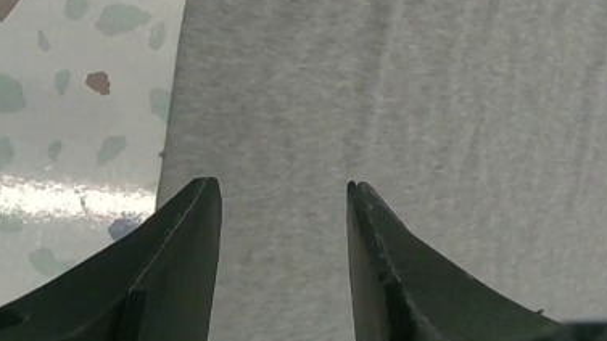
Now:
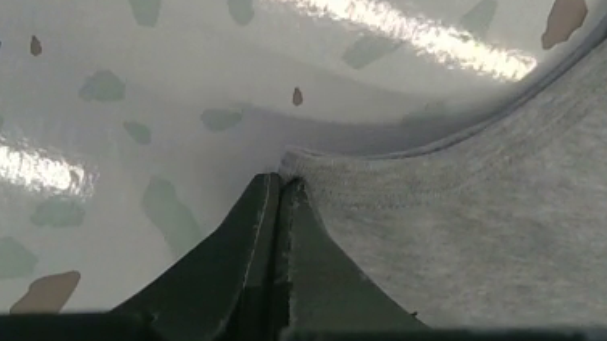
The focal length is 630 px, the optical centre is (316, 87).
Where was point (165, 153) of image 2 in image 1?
out of view
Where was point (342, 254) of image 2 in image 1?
on the gripper
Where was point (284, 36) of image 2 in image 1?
out of view
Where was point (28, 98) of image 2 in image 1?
out of view
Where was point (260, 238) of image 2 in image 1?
on the gripper
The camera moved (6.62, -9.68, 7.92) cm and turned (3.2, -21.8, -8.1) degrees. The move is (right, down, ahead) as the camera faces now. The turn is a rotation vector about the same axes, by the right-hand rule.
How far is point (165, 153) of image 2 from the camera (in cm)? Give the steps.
Match in image 1: out of view, so can't triangulate
Estimated depth: about 17.8 cm
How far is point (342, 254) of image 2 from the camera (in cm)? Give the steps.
Match in image 1: it moves with the camera, so can't triangulate
Estimated depth: about 9.6 cm
